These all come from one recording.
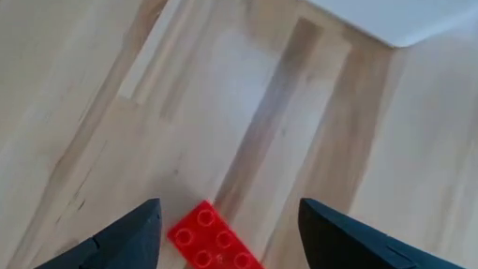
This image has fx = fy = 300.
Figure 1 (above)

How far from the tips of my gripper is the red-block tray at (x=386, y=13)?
181 millimetres
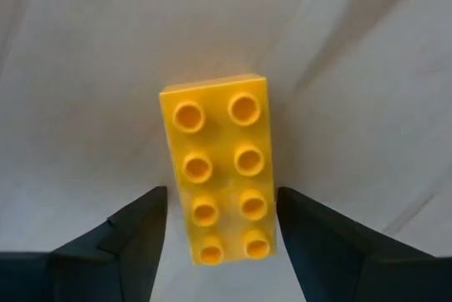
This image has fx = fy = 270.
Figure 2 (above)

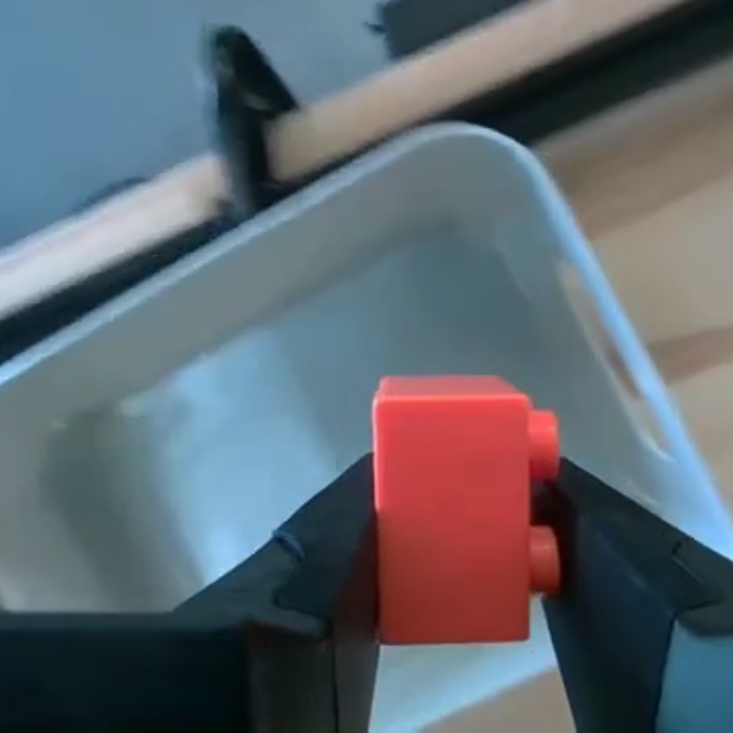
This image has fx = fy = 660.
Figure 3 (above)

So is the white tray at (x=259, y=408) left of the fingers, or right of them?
Left
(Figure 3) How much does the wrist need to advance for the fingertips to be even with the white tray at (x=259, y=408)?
125 millimetres
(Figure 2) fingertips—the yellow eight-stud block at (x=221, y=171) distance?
24 millimetres
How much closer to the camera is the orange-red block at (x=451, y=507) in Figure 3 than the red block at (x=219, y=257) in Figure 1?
92 millimetres
